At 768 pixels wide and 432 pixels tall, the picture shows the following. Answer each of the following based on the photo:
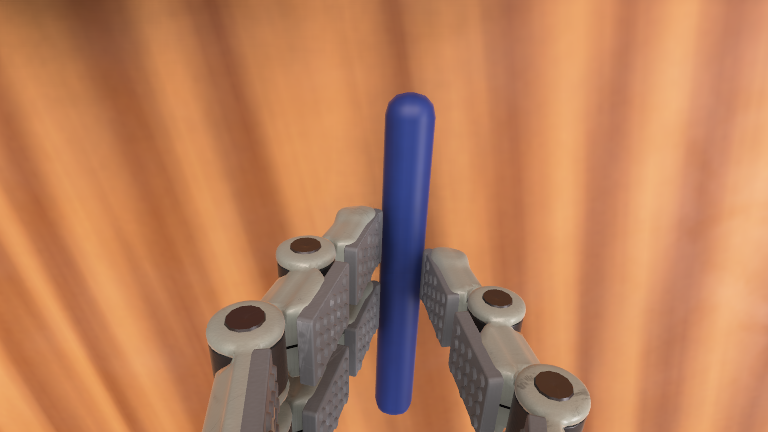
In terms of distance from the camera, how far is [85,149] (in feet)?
0.61

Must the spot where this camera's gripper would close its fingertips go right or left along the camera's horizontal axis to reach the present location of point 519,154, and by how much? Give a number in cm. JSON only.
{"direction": "right", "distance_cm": 4.8}

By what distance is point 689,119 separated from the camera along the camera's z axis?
0.575 ft

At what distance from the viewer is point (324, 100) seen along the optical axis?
17.5cm

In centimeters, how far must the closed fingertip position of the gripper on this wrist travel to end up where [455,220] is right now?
5.9

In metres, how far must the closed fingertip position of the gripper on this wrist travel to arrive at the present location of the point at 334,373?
0.04

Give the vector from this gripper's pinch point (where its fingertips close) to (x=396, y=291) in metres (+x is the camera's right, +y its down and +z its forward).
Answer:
(-0.001, 0.003, 0.004)

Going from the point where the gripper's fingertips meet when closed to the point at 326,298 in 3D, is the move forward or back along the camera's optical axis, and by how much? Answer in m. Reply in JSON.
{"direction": "back", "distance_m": 0.045}

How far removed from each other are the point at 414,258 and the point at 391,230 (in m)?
0.01

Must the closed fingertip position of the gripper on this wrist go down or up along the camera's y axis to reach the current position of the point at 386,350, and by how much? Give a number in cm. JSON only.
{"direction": "down", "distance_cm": 2.5}

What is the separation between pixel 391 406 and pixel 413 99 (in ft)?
0.36

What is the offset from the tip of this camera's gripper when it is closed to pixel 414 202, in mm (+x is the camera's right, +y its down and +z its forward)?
(4, -25, -10)

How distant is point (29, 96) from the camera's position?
0.578 ft

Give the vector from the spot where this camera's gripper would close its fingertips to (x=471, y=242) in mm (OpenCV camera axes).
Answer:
(32, -10, 55)

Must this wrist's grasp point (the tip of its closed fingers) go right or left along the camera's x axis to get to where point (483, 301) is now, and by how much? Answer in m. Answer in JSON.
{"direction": "right", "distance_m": 0.021}

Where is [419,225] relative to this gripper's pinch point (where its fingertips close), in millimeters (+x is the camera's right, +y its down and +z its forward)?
(5, -18, -6)

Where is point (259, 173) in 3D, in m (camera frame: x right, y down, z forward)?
(-0.050, -0.017, 0.188)

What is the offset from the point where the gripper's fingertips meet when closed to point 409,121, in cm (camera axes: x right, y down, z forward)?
(0.2, -4.6, -2.1)

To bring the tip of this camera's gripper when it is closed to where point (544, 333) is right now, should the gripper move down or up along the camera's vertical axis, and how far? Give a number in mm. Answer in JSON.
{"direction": "down", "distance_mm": 34}
